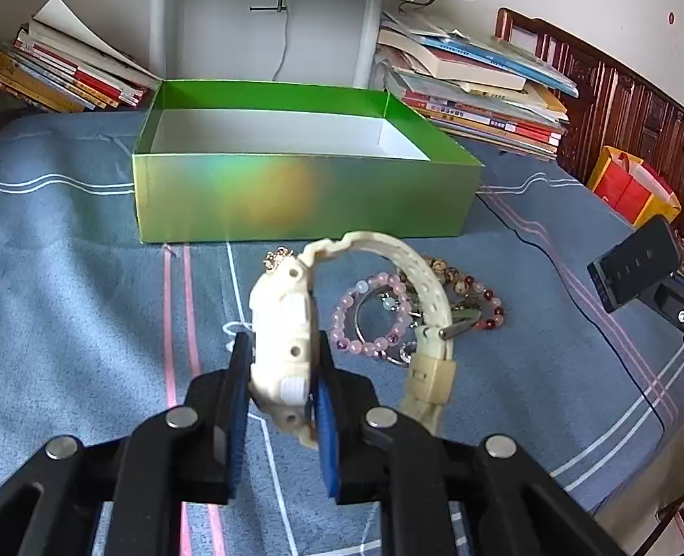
(1) Which is farther away in this picture, the cream watch @ 284,348 or the open green box @ 303,194?
Solution: open green box
(2) Which is farther away in this picture, the spot at pixel 352,453 or the blue bedsheet @ 20,284?
Solution: blue bedsheet @ 20,284
(3) Which is farther away in this picture, the spot at pixel 95,317 or the spot at pixel 107,147?
Solution: spot at pixel 107,147
(4) Which is farther away in this picture, the spot at pixel 576,277 or the spot at pixel 89,121?
Solution: spot at pixel 89,121
(5) Which is farther away in this picture, the spot at pixel 32,232 or the spot at pixel 6,6?
Solution: spot at pixel 6,6
(6) Say how far the blue bedsheet @ 20,284 is from the open green box @ 303,194. (Unit: mm) No need to be exact. Just the number.
Solution: 214
(7) Distance from the spot at pixel 107,147 to the cream watch @ 284,348, in mm? No need to be exact. Just the number.
Solution: 402
(8) The spot at pixel 6,6 is how far from the spot at pixel 95,317, in mm? No need to be exact. Just the number.
Solution: 633
